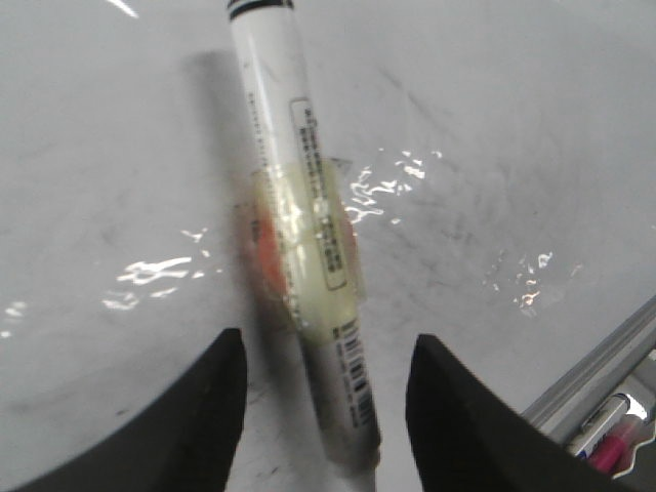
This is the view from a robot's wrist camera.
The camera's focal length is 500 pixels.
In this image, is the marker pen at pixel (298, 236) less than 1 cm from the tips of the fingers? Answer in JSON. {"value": false}
